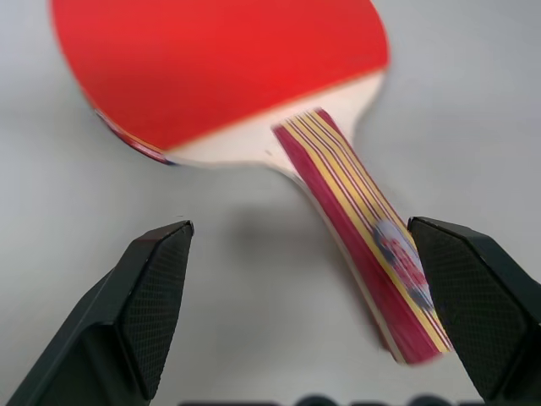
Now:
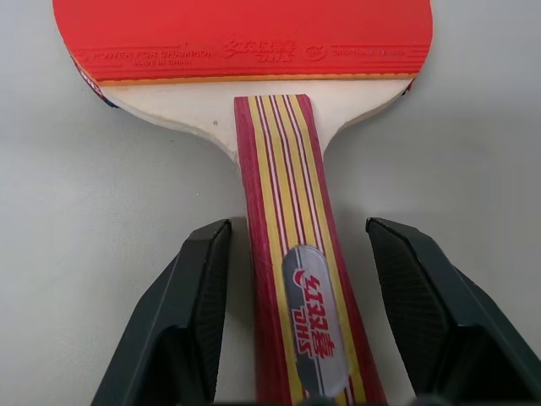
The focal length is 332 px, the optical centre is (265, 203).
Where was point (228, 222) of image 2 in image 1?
on the gripper
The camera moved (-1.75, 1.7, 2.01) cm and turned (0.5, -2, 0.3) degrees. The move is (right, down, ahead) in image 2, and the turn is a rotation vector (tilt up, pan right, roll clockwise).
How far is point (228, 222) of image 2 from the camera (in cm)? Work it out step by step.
In image 1: it moves with the camera, so can't triangulate
Depth: about 10.3 cm
